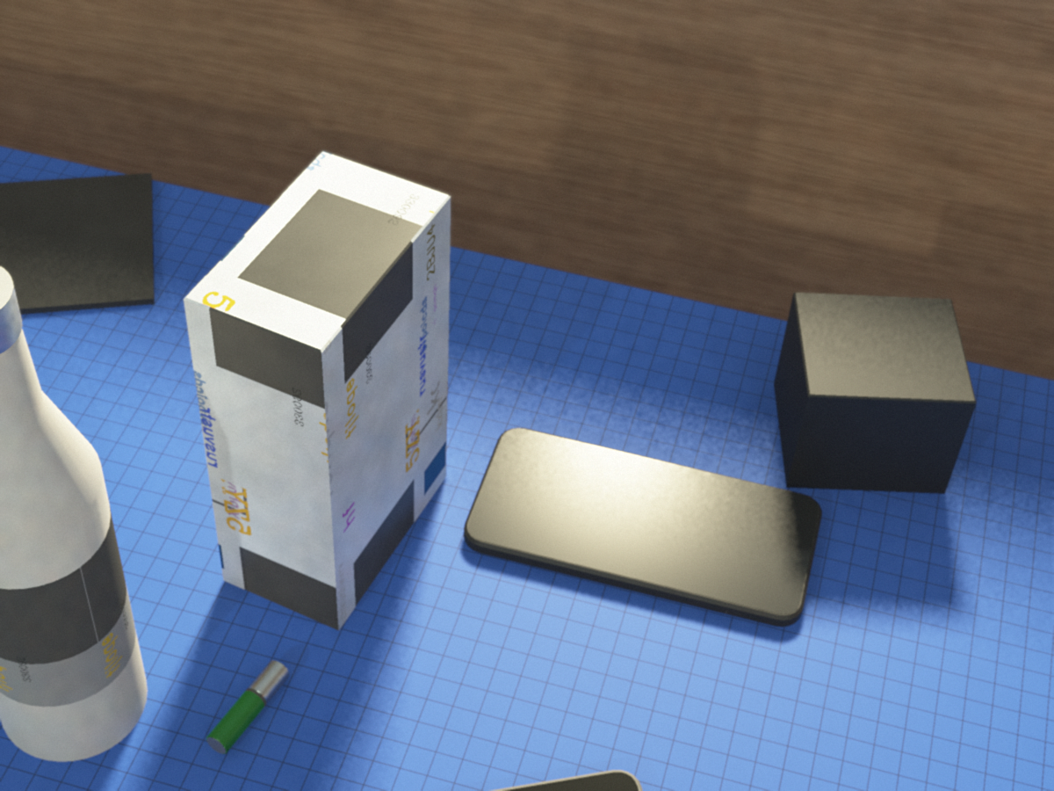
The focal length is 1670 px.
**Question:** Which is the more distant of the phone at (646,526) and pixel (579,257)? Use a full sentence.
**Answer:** Of the phone at (646,526) and pixel (579,257), the one farther from the camera is pixel (579,257).

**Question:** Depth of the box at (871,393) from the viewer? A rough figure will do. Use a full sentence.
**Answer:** The box at (871,393) is at a depth of 75cm.

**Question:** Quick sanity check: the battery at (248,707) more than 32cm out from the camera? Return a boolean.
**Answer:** True

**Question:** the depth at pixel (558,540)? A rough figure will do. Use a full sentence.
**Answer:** In camera coordinates, pixel (558,540) has a depth of 76cm.

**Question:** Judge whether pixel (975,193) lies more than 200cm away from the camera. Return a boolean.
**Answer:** False

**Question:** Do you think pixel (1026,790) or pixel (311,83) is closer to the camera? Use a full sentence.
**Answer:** Between pixel (311,83) and pixel (1026,790), the nearer to the camera turns out to be pixel (1026,790).

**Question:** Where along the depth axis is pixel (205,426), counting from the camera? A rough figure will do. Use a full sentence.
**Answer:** The estimated depth of pixel (205,426) from the camera is 67cm.

